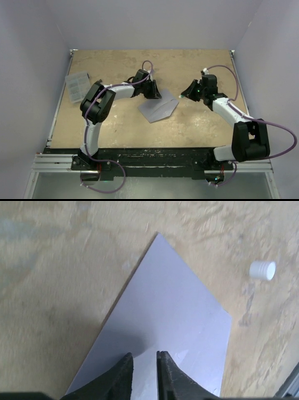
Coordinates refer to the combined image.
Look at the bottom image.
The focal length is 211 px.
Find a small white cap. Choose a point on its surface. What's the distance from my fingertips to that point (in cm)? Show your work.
Where the fingertips would meet: pixel (147, 354), depth ≈ 14.8 cm
Small white cap: pixel (262, 269), depth ≈ 22.5 cm
Forward = object depth − fingertip depth = 22.5 − 14.8 = 7.7 cm
Right of the fingertips ≈ 11.9 cm
Down from the fingertips ≈ -7.8 cm
Total distance = √(forward² + right² + down²) = √(7.7² + 11.9² + (-7.8)²) = 16.2 cm
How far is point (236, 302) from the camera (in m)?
0.234
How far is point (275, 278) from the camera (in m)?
0.287
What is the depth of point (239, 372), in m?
0.291
